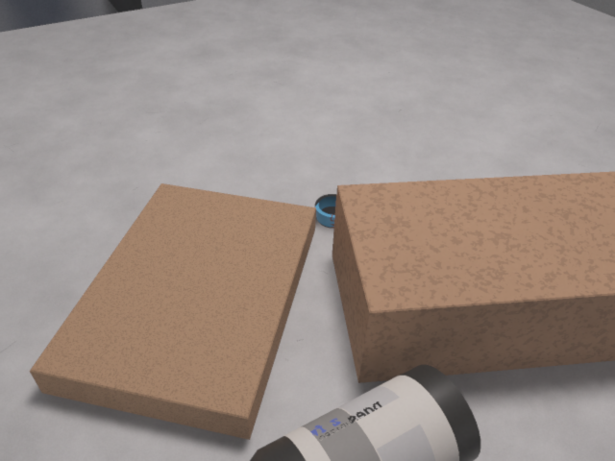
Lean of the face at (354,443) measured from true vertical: 88 deg
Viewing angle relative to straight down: 48 deg
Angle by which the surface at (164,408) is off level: 90 deg
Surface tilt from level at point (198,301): 0 deg
